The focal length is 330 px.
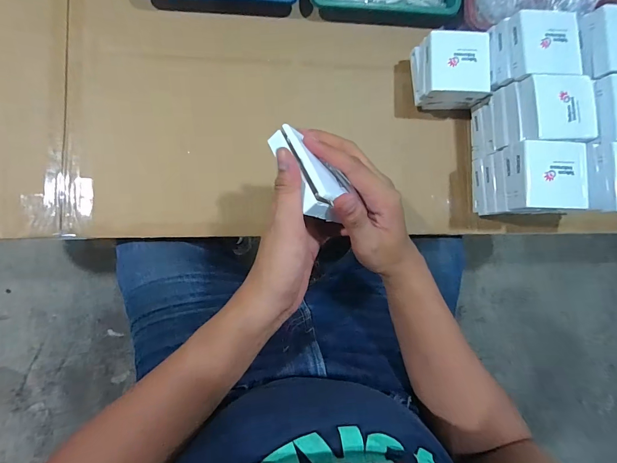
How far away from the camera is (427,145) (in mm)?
522

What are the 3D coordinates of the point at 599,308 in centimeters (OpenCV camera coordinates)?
(123.2, 32.3, 142.6)

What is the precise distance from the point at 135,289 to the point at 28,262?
3.012ft

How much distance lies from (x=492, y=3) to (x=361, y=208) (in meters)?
0.48

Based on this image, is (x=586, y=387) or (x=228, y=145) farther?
(x=586, y=387)

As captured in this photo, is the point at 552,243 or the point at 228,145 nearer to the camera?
the point at 228,145

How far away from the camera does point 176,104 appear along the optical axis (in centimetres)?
55.3

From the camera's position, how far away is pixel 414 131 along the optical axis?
20.45 inches

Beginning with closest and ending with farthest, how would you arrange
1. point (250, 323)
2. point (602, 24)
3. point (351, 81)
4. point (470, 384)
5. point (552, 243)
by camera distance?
1. point (250, 323)
2. point (470, 384)
3. point (602, 24)
4. point (351, 81)
5. point (552, 243)

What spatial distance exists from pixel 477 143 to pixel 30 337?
4.819 feet

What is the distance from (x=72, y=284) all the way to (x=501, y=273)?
1588 millimetres

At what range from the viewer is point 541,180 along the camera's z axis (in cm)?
41.2

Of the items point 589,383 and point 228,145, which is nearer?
point 228,145

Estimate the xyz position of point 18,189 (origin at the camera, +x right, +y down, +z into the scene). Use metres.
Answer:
(-0.401, -0.058, 0.441)

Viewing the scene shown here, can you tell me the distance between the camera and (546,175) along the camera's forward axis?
41.3cm

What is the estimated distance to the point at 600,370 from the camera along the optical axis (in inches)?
57.77

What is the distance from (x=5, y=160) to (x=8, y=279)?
933 mm

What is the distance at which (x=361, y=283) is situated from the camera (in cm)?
50.4

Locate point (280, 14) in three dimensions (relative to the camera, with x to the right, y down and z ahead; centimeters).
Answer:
(-4.5, -34.1, 49.7)

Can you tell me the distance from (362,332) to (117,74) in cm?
52.6

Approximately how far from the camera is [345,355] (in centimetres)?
40.9

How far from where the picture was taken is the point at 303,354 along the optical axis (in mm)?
397

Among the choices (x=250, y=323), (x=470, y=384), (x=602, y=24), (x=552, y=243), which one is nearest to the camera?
(x=250, y=323)
